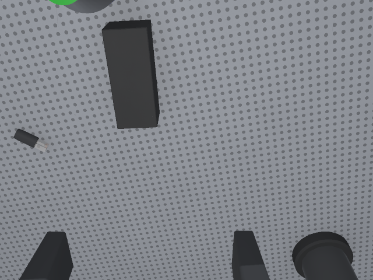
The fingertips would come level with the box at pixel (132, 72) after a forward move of 11.7 inches.
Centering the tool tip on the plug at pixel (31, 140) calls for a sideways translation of 7.6 inches to the left.
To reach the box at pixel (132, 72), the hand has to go left.
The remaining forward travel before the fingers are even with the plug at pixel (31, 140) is 12.9 inches.
